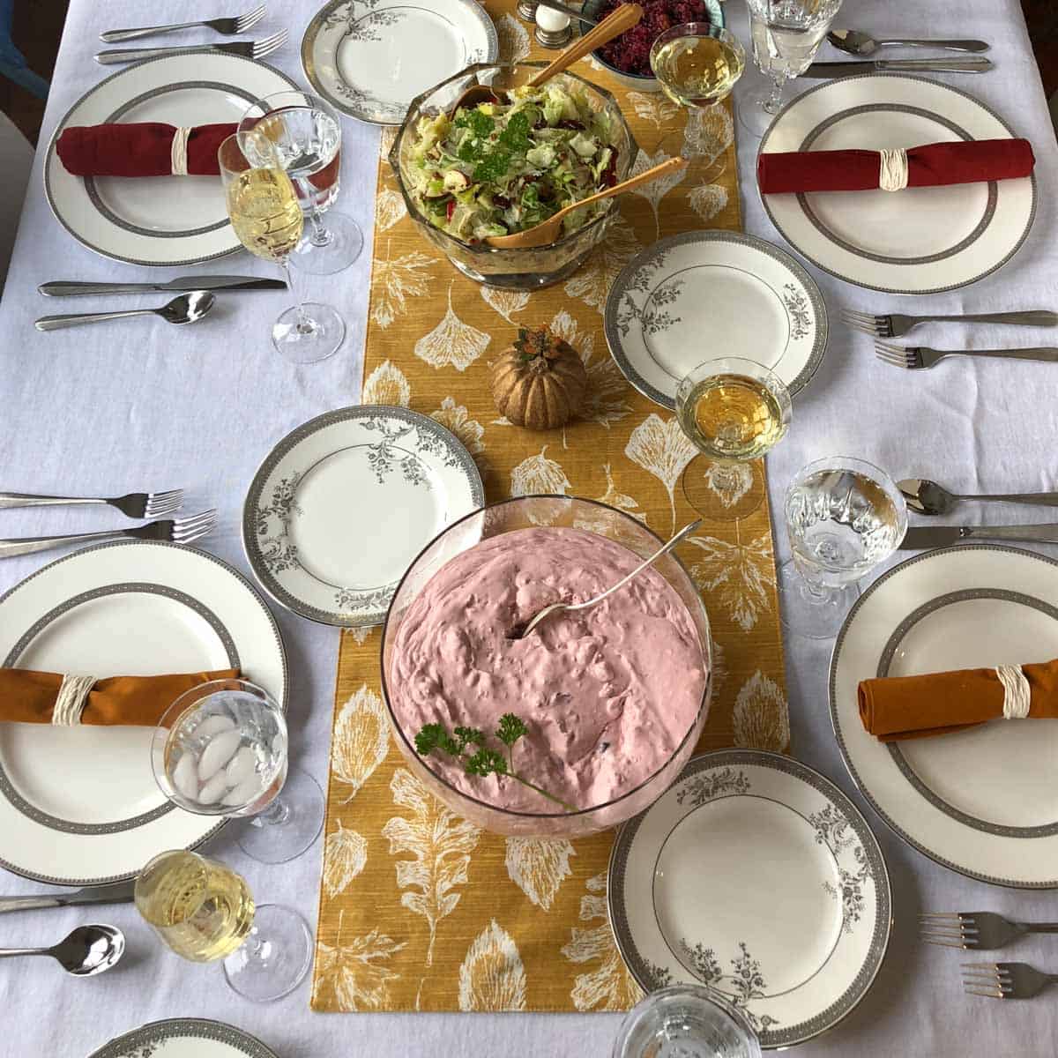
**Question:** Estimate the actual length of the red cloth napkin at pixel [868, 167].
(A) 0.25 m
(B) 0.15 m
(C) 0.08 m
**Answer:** A

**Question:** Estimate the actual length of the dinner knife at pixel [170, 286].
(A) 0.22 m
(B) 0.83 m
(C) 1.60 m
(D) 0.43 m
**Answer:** A

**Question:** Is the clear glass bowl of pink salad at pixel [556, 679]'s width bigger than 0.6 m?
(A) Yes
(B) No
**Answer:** B

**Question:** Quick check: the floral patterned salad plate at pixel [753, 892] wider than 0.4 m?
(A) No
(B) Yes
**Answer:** A

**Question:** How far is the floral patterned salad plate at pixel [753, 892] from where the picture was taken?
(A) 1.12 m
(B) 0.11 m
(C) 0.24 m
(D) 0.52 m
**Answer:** A

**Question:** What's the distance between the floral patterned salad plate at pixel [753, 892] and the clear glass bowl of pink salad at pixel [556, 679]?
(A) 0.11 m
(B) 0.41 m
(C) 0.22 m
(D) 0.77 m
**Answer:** C

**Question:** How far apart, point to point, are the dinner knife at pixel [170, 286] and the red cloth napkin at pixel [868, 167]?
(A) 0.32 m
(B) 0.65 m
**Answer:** B

